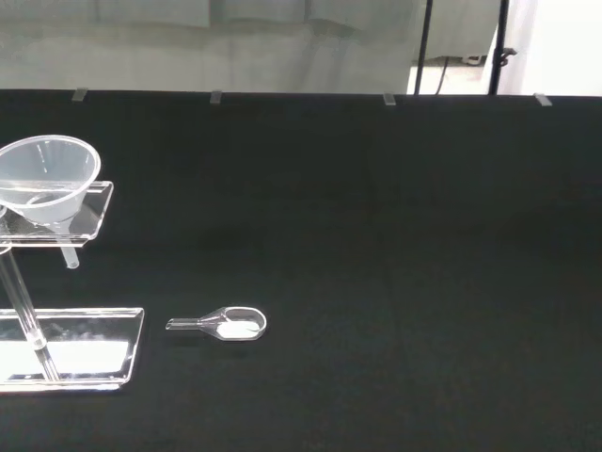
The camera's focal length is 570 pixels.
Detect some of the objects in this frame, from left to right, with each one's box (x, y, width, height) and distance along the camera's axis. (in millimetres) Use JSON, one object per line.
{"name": "clear acrylic funnel stand", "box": [0, 136, 144, 257], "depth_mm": 497}
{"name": "translucent plastic funnel", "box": [0, 136, 101, 132], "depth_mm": 508}
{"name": "clear plastic scoop", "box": [166, 307, 101, 34], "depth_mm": 623}

